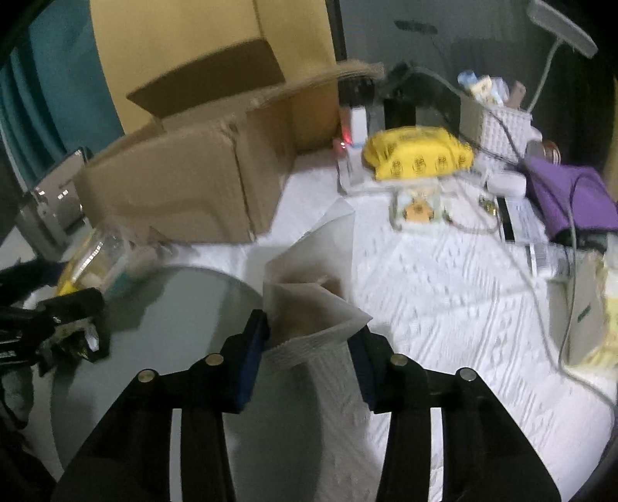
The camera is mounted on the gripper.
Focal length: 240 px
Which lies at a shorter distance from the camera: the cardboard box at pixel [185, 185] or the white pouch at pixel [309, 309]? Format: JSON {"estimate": "white pouch"}
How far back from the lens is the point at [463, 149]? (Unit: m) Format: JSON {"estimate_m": 0.216}
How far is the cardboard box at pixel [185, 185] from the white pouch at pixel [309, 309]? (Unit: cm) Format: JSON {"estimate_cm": 16.4}
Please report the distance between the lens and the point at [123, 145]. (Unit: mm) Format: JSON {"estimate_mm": 283}
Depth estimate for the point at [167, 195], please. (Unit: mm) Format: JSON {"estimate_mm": 198}
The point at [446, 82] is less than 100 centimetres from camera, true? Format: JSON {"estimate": true}
